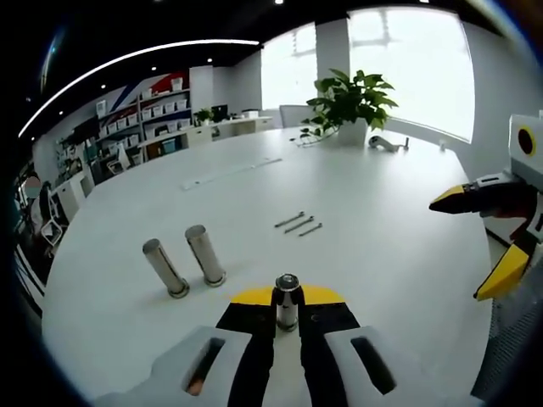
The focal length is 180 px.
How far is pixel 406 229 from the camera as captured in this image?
22.4 cm

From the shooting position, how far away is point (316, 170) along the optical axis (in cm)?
43.3

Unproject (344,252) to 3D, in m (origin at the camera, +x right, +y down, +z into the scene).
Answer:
(0.074, 0.053, 0.199)

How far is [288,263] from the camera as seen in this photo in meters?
0.19

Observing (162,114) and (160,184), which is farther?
(162,114)

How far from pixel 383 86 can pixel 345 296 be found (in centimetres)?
80.9

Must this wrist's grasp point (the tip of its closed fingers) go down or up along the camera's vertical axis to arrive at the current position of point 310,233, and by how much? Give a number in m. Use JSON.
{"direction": "up", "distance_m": 0.025}

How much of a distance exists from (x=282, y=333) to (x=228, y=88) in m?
5.85

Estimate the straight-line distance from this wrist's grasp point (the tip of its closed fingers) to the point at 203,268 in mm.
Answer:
86

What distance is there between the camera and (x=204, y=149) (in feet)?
2.45

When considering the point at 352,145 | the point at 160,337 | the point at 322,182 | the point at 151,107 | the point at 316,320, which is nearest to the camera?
the point at 316,320

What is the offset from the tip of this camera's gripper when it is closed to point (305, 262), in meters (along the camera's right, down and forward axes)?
(0.022, 0.002, 0.074)

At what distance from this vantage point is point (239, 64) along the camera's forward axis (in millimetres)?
3880

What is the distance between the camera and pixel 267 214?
0.27 meters

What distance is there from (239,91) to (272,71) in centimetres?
152.3

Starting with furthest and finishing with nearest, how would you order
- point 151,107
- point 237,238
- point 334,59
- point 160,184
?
point 151,107, point 334,59, point 160,184, point 237,238

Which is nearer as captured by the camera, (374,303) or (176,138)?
(374,303)

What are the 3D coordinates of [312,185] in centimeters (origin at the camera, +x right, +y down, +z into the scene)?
(6.1, -4.5, 35.9)

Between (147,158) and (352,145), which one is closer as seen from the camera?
(352,145)

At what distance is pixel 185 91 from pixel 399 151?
513.6 centimetres

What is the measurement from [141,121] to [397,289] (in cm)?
523.4

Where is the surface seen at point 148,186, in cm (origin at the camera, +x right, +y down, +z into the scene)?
(-38.8, -6.0, 41.1)

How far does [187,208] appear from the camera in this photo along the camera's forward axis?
299mm

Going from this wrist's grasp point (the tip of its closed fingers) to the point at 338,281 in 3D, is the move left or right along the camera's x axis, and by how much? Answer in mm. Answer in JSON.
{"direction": "right", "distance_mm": 54}

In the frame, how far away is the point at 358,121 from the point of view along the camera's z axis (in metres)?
0.66

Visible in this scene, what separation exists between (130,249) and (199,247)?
0.18 metres

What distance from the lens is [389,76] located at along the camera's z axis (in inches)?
62.15
